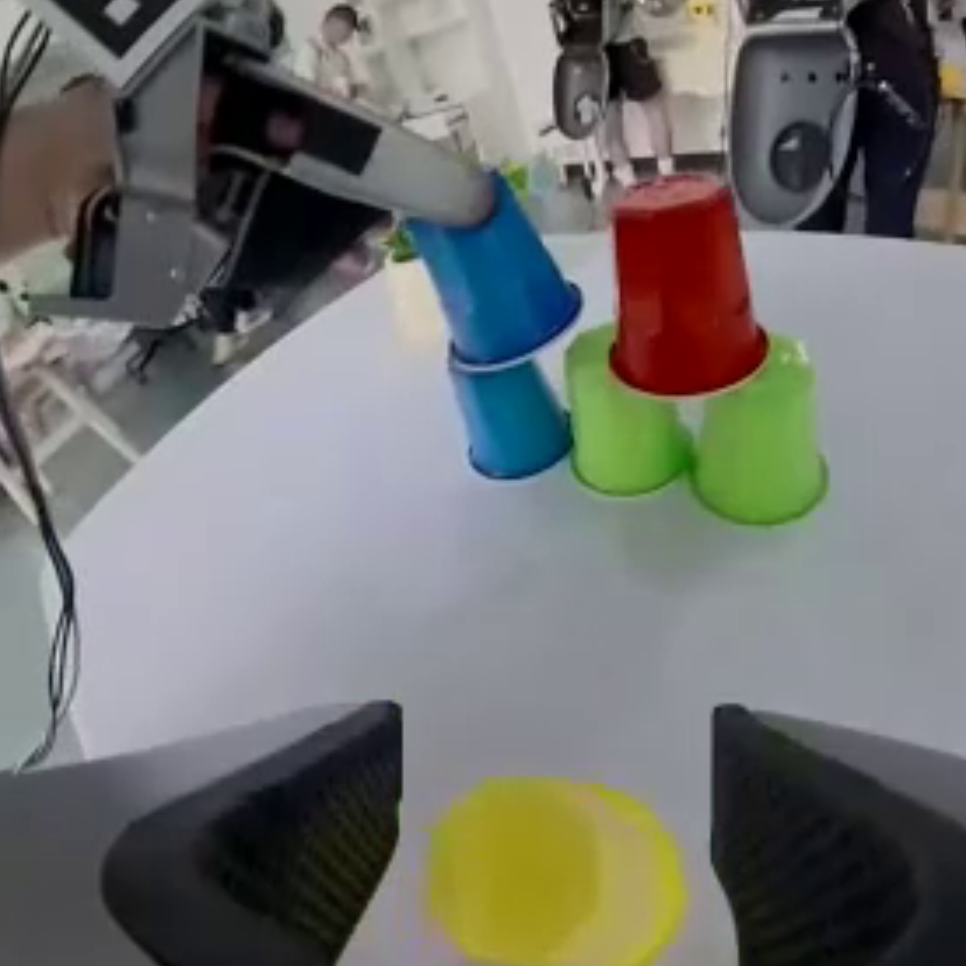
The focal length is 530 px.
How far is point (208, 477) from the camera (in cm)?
40.1
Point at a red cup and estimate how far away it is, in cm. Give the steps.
Location: (694, 337)
Edge pixels: (621, 302), (744, 272)
Size in pixels = sqrt((744 - 621)**2 + (302 - 272)**2) = 127 px
Real size ~ 4.7 cm
Distance = focal length * real size / size in pixels = 530 * 4.7 / 127 = 19.6 cm
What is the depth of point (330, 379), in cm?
48.3
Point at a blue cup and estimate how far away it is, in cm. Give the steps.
Location: (509, 302)
Edge pixels: (442, 303), (544, 248)
Size in pixels = sqrt((544 - 442)**2 + (303 - 248)**2) = 116 px
Real size ~ 4.9 cm
Distance = focal length * real size / size in pixels = 530 * 4.9 / 116 = 22.4 cm
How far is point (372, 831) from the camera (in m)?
0.08
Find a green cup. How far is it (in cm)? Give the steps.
Location: (764, 474)
Edge pixels: (701, 430), (813, 430)
Size in pixels = 813 - 701 = 112 px
Real size ~ 5.3 cm
Distance = focal length * real size / size in pixels = 530 * 5.3 / 112 = 25.1 cm
